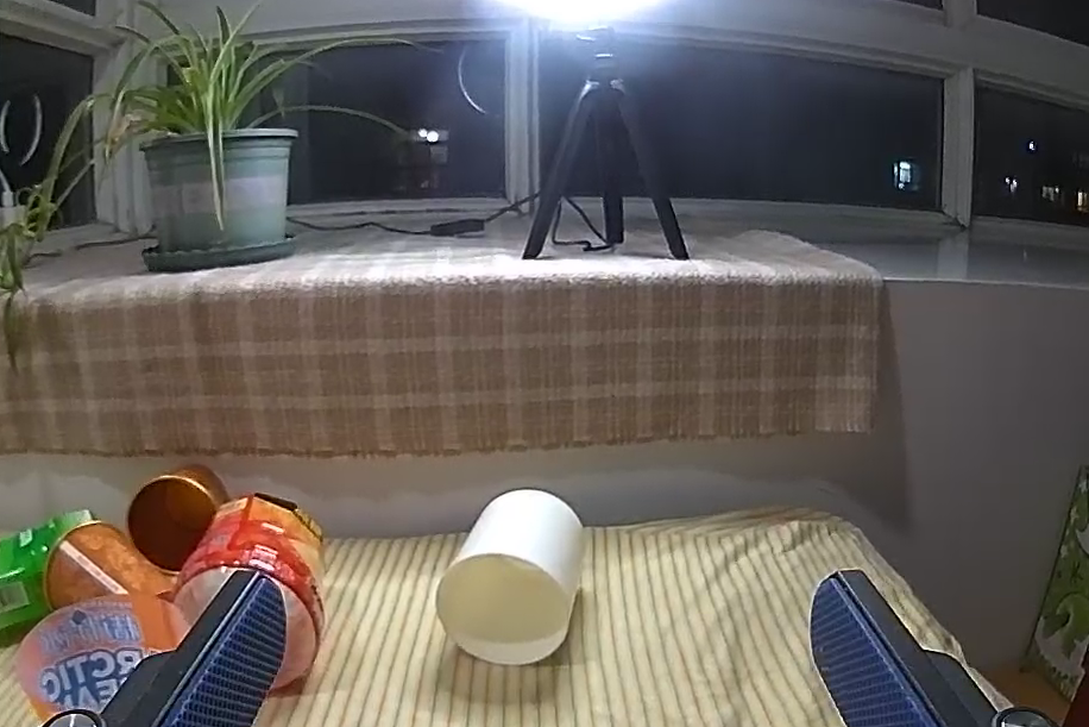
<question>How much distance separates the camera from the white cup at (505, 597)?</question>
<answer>Its depth is about 372 millimeters.</answer>
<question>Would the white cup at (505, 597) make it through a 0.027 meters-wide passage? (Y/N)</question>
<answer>N</answer>
